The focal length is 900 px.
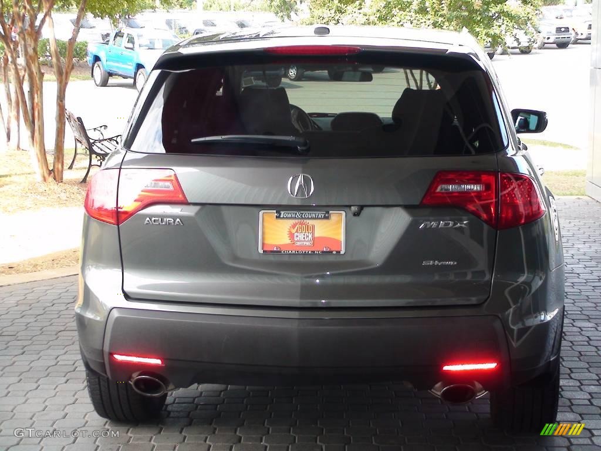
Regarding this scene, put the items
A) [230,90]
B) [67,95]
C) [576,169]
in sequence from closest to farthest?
[230,90] → [576,169] → [67,95]

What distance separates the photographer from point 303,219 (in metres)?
3.36

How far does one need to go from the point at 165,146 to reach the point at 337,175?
2.34 feet

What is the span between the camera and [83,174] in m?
13.6

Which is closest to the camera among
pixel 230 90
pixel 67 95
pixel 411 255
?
pixel 411 255

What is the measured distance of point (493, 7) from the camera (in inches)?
683

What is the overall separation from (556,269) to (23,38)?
9.77 m

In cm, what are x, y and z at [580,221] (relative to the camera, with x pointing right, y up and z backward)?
(314, 5, -1005)

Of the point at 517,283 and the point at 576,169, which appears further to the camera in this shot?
the point at 576,169

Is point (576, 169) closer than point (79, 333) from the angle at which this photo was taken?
No

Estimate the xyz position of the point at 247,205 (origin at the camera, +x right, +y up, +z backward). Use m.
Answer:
(-0.20, 0.08, -3.38)

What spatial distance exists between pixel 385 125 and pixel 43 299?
4.13 metres

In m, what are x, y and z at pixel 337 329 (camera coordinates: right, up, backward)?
(0.14, -0.39, -3.32)

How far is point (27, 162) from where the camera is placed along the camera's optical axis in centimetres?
1476

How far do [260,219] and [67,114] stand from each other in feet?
35.2

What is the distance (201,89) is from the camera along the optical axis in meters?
3.94

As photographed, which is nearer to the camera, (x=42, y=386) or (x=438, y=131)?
(x=438, y=131)

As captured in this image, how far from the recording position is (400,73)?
5137 millimetres

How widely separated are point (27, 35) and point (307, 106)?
5258mm

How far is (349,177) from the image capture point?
11.0 ft

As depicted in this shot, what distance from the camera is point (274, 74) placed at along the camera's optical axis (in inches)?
191

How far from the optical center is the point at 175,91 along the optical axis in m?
3.75

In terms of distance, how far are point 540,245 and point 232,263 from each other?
3.93 ft
